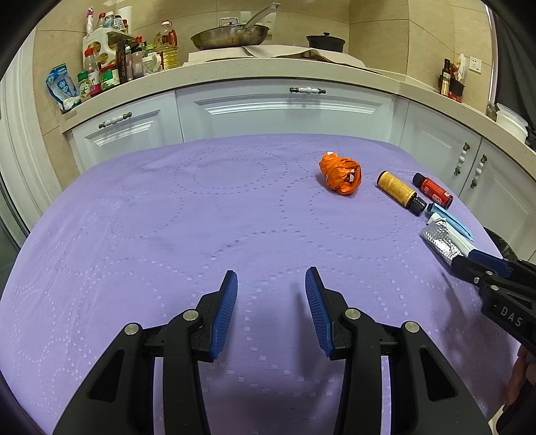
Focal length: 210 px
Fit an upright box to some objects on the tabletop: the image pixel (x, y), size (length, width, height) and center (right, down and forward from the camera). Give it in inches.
1. light blue plastic object: [220, 326]; [2.1, 0.2, 2.2]; [-0.8, 2.1, 3.9] in
2. light blue plastic object: [322, 322]; [2.1, 0.2, 2.2]; [0.9, 2.1, 3.9] in

